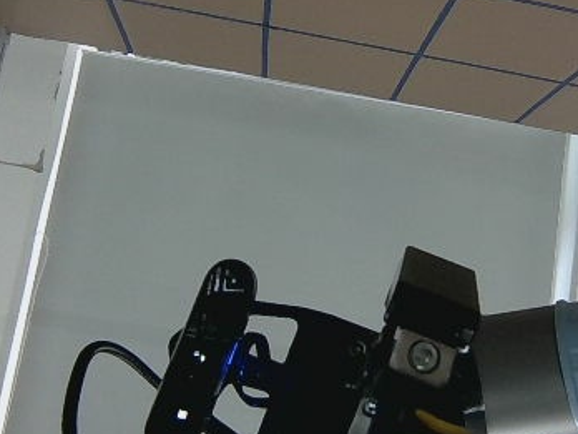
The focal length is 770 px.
estimated depth of point (510,82) (m)	1.24
estimated depth of point (316,162) (m)	2.42
estimated depth of point (530,256) (m)	2.39
estimated depth of point (82,125) (m)	2.46
estimated depth of point (236,147) (m)	2.43
estimated depth of point (286,4) (m)	1.09
viewer distance to point (7,290) (m)	2.43
3D distance between point (236,147) and point (316,162) (m)	0.25
